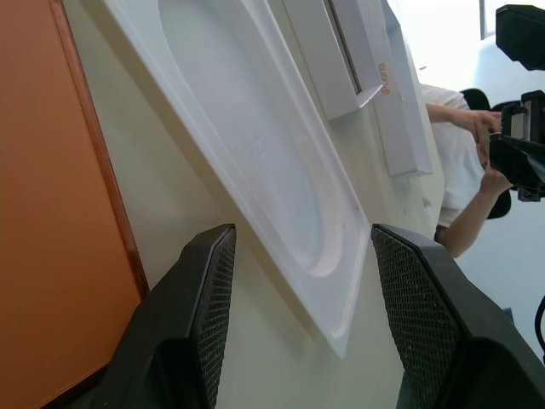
<question>Tell me how far into the scene the spot at x=93, y=19 sits, measured from the camera.
1. 16.0 centimeters
2. 8.4 centimeters</question>
<answer>2</answer>
<question>In terms of distance from the camera, does the spot at x=37, y=54 exceed the spot at x=202, y=76?
1. No
2. Yes</question>
<answer>1</answer>
<question>What's the distance from my viewpoint to the spot at x=224, y=81?
1. 13.1 centimeters
2. 7.1 centimeters</question>
<answer>1</answer>
<question>Depth of the spot at x=76, y=295 from the viewer?
1. 10.4 centimeters
2. 6.4 centimeters</question>
<answer>2</answer>
<question>Is the spot at x=126, y=88 or is the spot at x=18, y=285 the farther one from the camera?
1. the spot at x=18, y=285
2. the spot at x=126, y=88</question>
<answer>2</answer>
